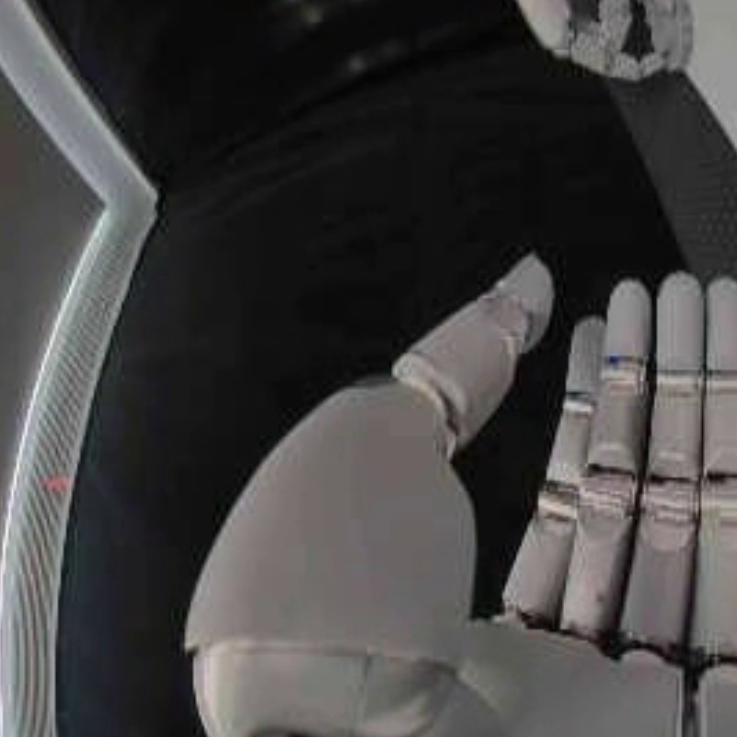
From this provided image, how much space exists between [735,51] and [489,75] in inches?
44.15

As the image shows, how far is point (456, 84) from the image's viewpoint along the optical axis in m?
1.13

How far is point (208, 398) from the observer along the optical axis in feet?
3.17

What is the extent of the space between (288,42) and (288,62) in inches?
2.46

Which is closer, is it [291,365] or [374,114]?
[291,365]

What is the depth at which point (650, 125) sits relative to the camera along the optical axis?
35.2 centimetres

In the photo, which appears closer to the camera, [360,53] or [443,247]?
[443,247]

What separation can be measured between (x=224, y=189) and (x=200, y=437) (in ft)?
2.81

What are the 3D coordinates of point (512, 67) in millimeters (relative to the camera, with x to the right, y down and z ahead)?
(427, -835, 1079)

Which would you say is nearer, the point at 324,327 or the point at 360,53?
the point at 324,327

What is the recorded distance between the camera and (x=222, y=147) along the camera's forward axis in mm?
1493

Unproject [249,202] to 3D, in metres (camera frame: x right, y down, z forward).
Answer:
(-0.429, -0.456, 1.285)

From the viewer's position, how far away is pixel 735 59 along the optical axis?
0.15m

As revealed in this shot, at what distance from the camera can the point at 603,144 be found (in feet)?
2.58

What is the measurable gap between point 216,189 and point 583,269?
1380 mm

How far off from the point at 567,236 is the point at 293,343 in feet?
2.12

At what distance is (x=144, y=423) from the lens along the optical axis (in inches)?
41.72

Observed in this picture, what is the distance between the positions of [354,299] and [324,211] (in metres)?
0.33

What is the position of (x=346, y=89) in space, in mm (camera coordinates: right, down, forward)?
(-130, -852, 1346)

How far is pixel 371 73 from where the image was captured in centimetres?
129.2

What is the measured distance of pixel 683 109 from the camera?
10.17 inches
